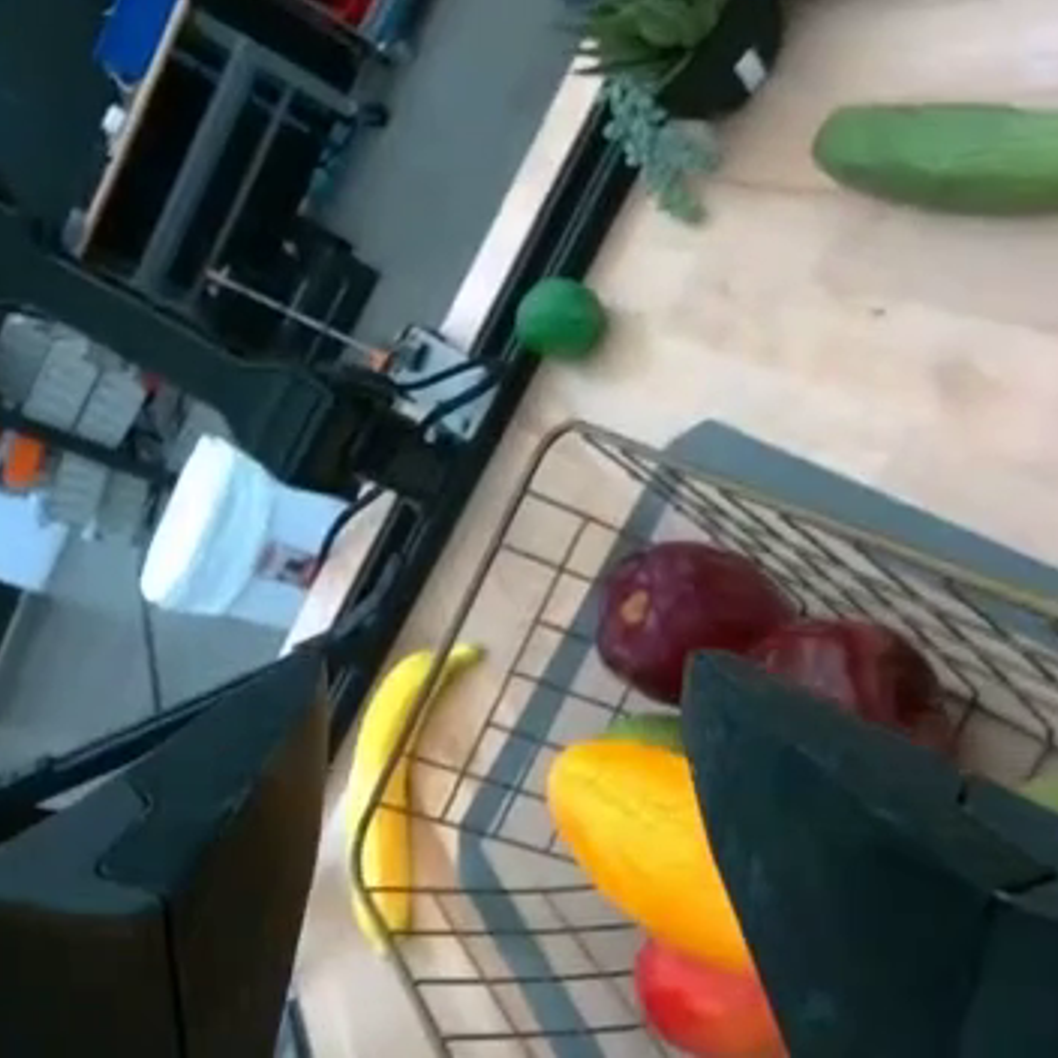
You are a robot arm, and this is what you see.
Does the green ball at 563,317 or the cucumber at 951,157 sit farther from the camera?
The green ball
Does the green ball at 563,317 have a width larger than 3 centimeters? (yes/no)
Yes
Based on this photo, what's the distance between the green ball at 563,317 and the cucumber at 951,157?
Approx. 25.4 centimeters
